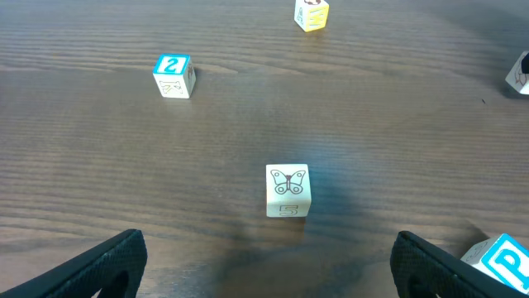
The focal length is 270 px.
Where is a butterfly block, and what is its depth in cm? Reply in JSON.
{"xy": [287, 176], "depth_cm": 18.6}
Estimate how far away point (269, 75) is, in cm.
29.3
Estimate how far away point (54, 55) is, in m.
0.314
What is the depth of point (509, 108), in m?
0.266
